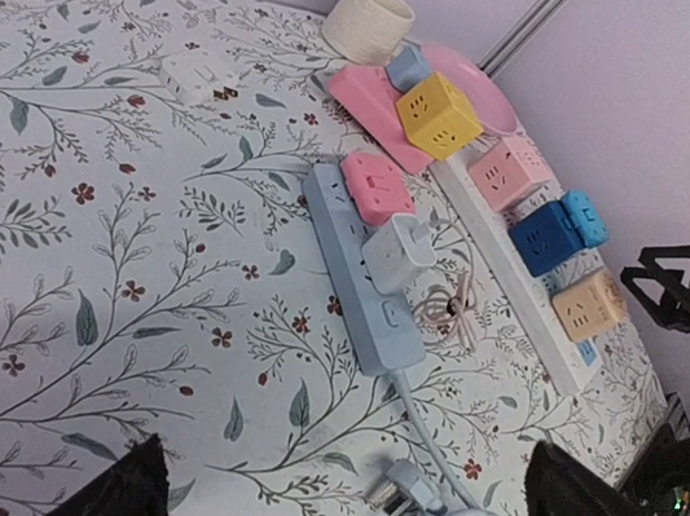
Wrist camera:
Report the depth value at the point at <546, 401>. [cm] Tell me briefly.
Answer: The depth of the point at <546, 401> is 39.6 cm.
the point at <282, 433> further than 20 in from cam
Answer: No
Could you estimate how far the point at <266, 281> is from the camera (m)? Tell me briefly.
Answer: The point at <266, 281> is at a depth of 0.303 m.
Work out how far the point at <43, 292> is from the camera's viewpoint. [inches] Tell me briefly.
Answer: The camera is separated from the point at <43, 292> by 8.5 in.
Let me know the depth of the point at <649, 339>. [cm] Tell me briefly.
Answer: Looking through the camera, the point at <649, 339> is about 63.0 cm away.
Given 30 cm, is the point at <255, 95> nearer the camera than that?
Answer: No
